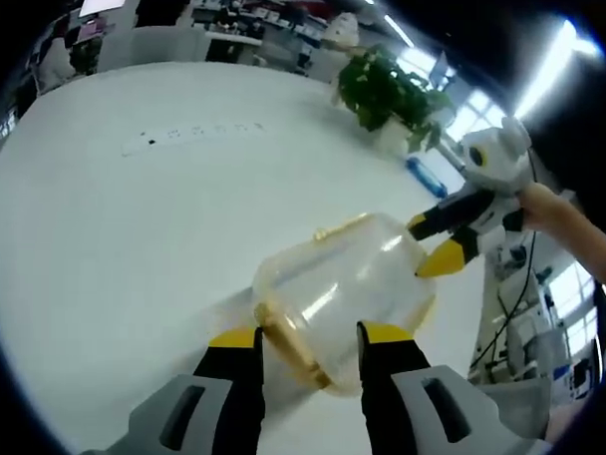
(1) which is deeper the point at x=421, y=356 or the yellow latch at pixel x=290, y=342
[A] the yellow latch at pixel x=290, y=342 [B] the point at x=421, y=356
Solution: [A] the yellow latch at pixel x=290, y=342
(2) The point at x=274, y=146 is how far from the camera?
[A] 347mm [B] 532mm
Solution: [A] 347mm
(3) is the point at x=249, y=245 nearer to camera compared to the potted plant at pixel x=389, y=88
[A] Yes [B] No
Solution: [A] Yes
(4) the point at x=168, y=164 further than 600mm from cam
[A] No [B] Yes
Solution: [A] No
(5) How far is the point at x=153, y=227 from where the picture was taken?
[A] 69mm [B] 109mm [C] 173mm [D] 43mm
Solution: [C] 173mm
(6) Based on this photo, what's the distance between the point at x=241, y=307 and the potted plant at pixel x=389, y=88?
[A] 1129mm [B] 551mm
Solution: [B] 551mm
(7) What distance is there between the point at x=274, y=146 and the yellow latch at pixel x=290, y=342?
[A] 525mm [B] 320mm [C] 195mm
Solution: [B] 320mm
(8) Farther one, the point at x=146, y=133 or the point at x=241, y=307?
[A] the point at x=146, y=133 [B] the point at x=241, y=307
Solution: [A] the point at x=146, y=133
